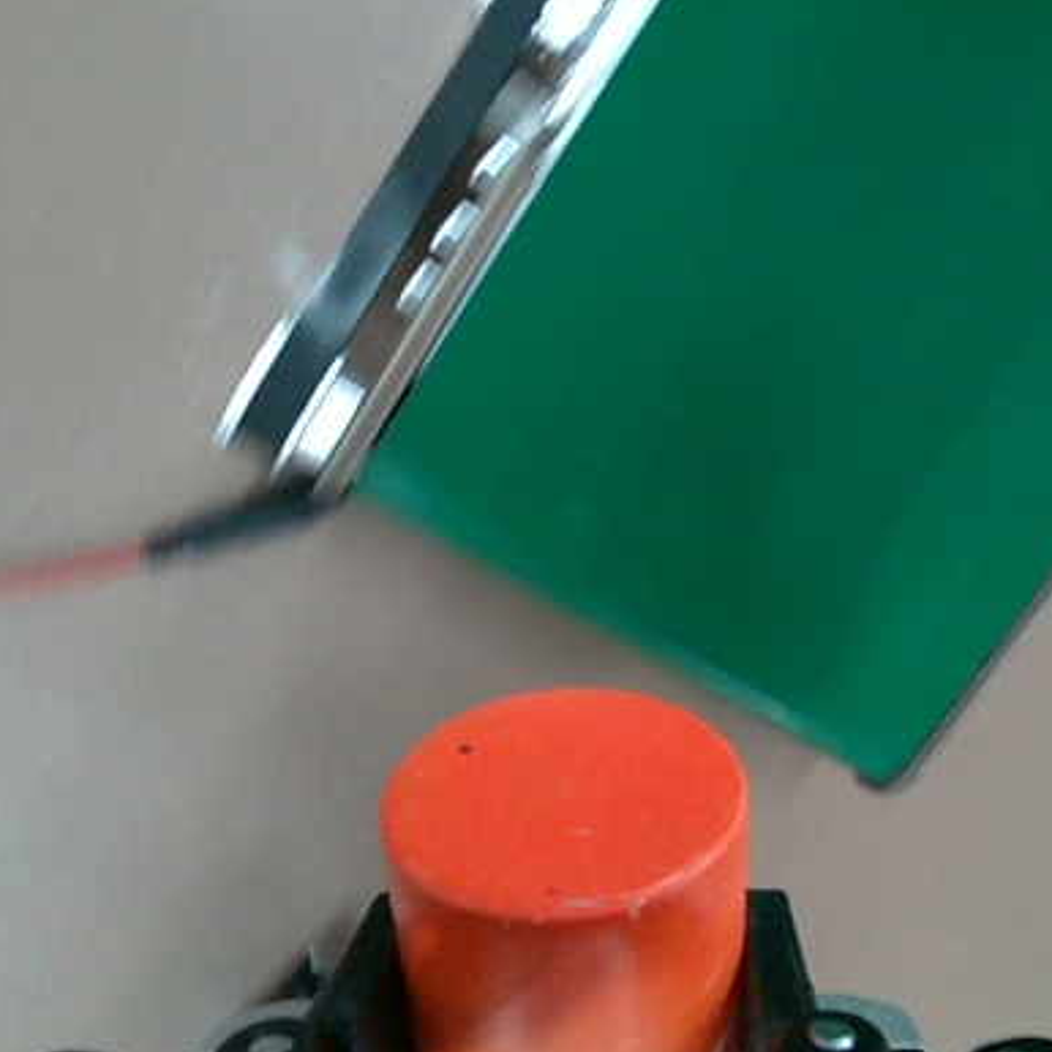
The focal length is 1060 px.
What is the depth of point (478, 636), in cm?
30.4
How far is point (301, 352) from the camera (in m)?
0.211
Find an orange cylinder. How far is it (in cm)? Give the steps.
Position in the image: (565, 829)
Endpoints: (399, 940), (742, 940)
Size in pixels = 742 - 399 = 343 px
Real size ~ 4.2 cm
Distance from the camera = focal length * real size / size in pixels = 1060 * 4.2 / 343 = 13.0 cm
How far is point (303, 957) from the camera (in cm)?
32.4
